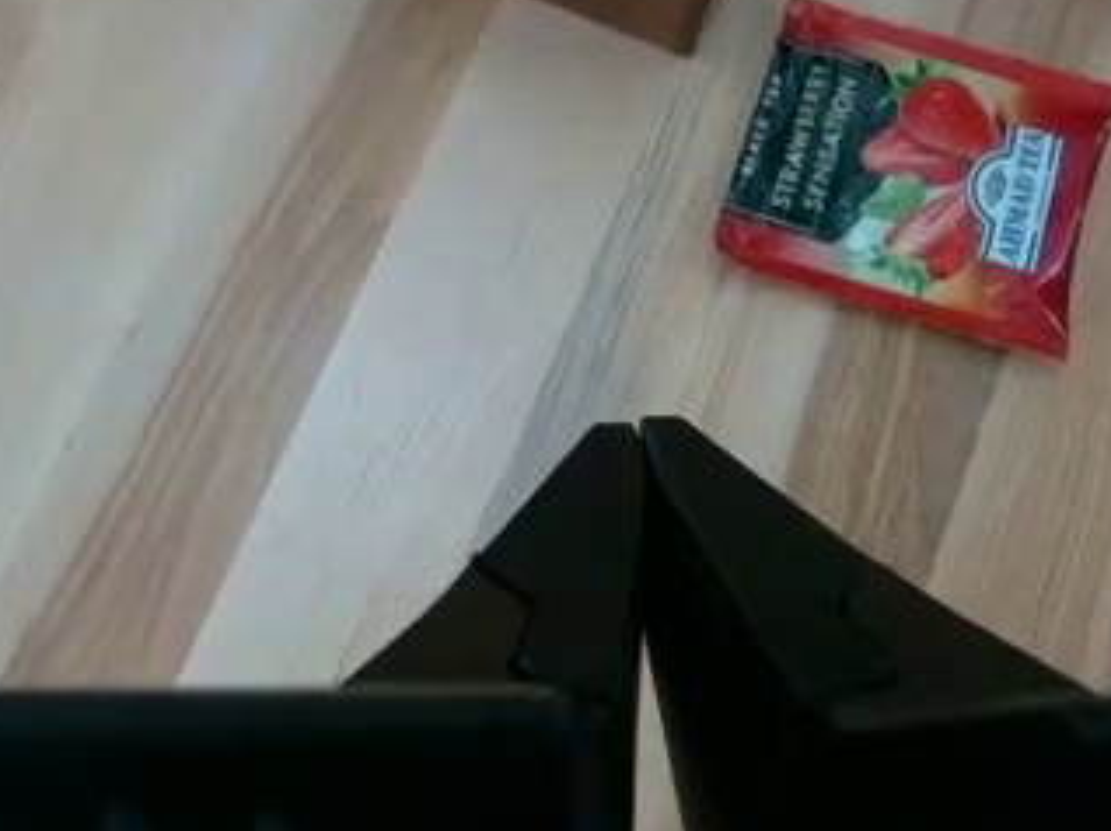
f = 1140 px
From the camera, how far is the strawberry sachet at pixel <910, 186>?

The depth is 0.240 m.

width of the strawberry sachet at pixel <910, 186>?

Looks like 0.072 m.

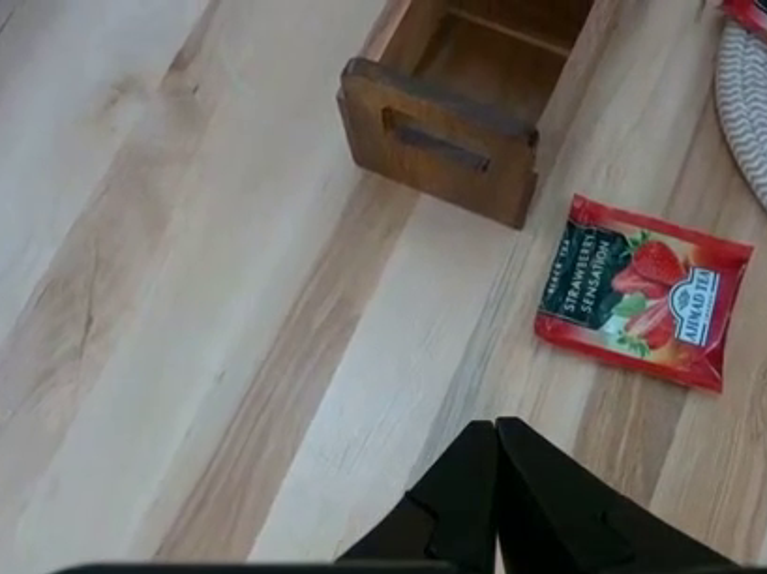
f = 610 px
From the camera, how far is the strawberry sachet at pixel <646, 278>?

The depth is 0.243 m.

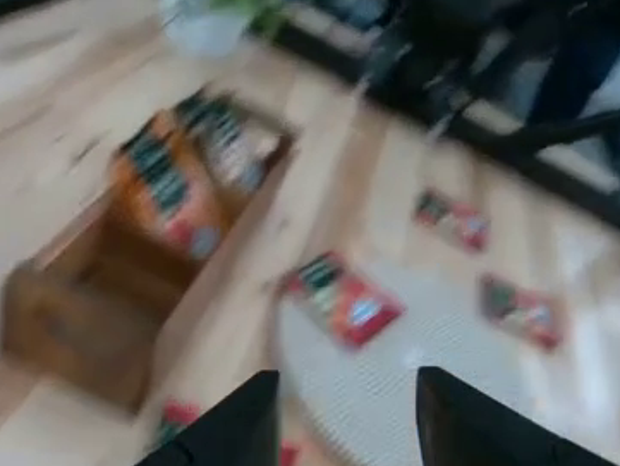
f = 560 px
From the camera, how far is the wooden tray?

The depth is 0.252 m.

